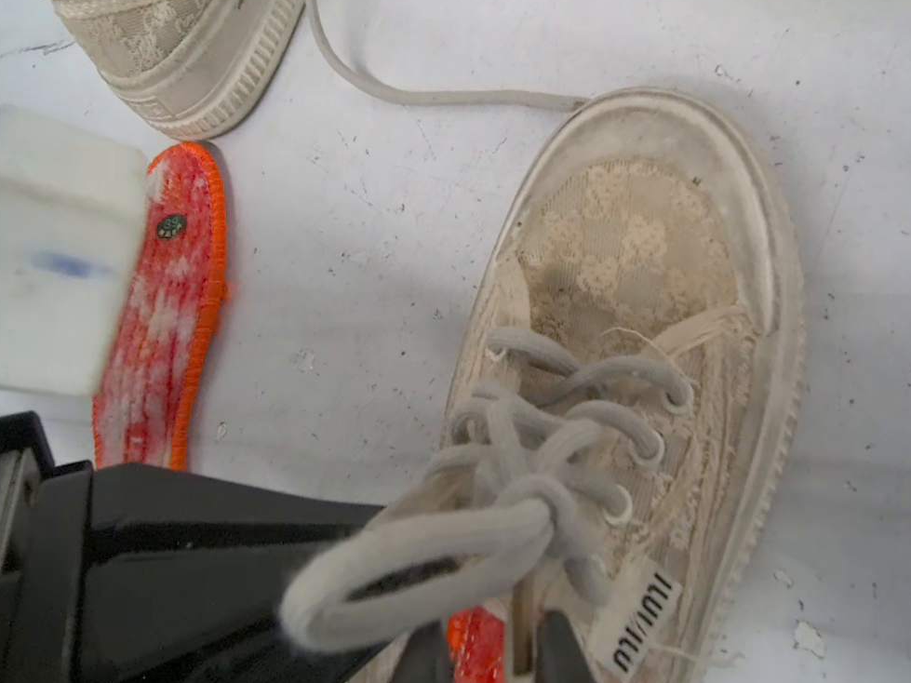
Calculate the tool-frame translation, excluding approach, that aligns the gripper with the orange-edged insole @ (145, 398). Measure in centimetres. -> 15.9 cm left / 8.0 cm down.
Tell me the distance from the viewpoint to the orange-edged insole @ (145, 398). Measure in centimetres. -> Approx. 28.6 cm.
